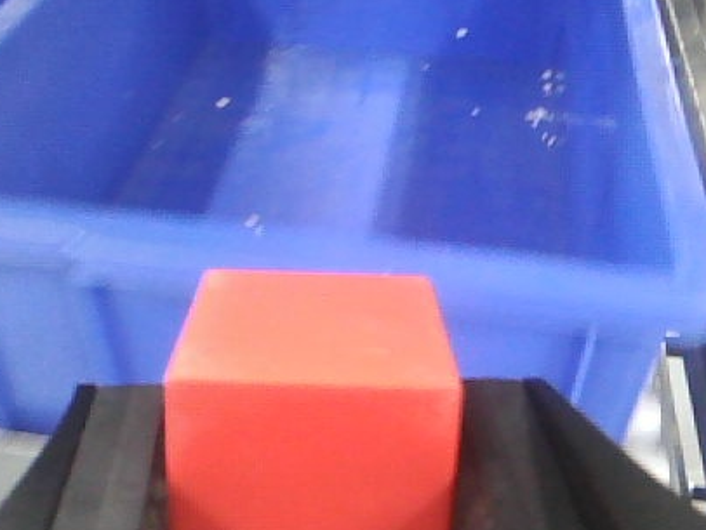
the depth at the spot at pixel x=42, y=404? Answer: 39.3cm
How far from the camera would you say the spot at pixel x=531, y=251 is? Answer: 55.4cm
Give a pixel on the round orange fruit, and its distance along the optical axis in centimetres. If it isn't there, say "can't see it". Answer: can't see it
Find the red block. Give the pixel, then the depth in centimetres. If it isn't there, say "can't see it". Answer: x=312, y=447, 10.1cm
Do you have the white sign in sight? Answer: No
